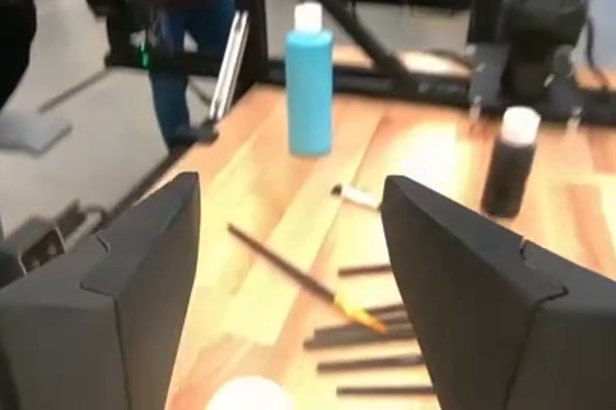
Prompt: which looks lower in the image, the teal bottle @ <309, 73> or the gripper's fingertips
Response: the gripper's fingertips

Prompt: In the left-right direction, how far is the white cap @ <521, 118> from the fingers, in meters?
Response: right: 0.211

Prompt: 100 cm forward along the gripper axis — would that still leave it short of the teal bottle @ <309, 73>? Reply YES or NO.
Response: NO

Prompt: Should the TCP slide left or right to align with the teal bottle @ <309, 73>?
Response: right

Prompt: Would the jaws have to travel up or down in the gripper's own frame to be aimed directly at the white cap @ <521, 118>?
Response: down

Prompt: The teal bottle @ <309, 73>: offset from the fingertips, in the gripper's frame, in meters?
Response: right: 0.045; down: 0.054; forward: 0.394

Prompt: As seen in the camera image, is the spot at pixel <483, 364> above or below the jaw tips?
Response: below

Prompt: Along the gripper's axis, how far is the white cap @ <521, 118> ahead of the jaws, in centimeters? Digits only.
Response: 28.9

